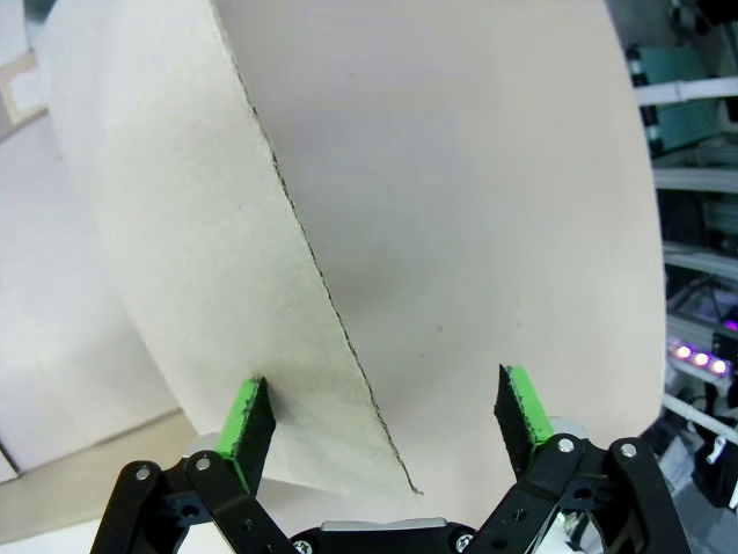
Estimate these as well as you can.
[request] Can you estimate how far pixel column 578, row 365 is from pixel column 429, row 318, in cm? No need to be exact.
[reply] About 19 centimetres.
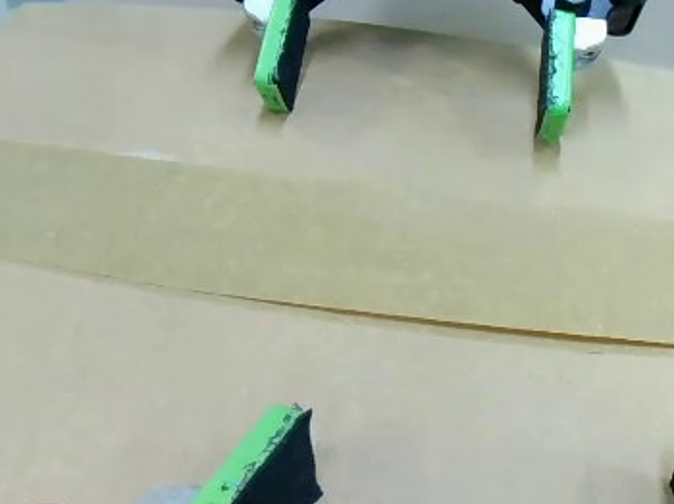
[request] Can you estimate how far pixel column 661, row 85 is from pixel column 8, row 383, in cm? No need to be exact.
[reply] About 24 centimetres.
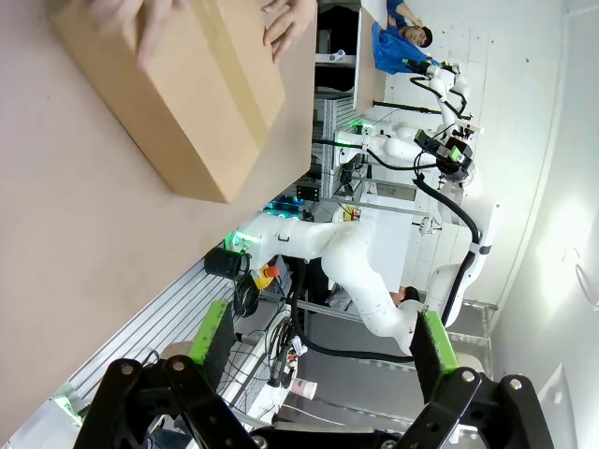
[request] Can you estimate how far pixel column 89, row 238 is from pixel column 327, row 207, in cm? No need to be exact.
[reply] About 188 centimetres.
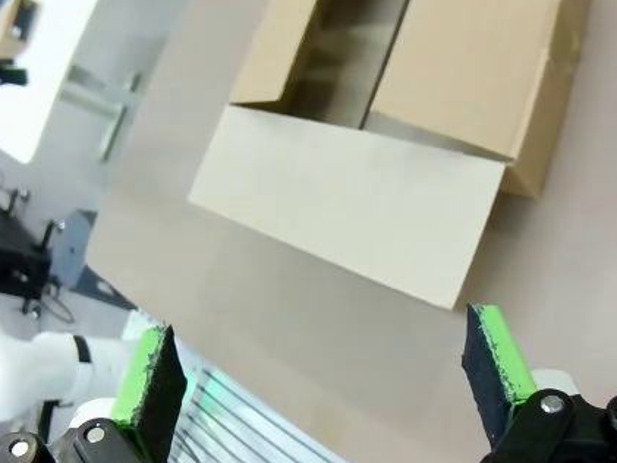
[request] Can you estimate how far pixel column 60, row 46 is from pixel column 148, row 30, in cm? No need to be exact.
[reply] About 140 centimetres.
